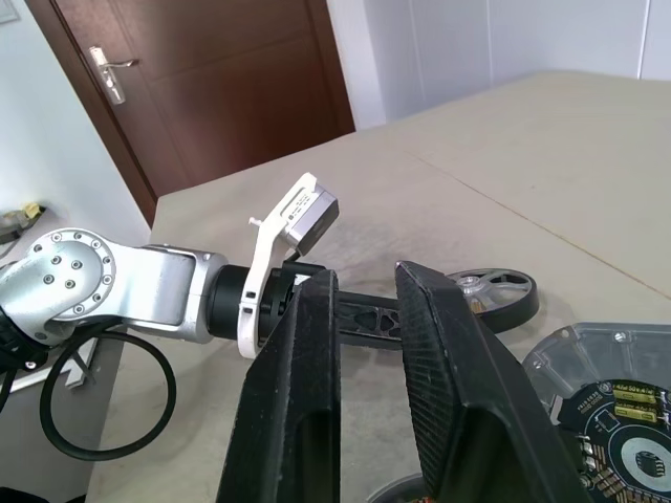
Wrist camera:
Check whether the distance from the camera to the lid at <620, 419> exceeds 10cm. Yes
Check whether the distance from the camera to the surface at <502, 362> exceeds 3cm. Yes
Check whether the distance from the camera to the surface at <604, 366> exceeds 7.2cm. Yes
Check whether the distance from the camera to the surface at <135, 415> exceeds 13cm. Yes
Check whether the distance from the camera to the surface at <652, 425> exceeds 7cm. Yes
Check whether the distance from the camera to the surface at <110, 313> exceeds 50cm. No
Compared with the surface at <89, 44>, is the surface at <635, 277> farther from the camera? No
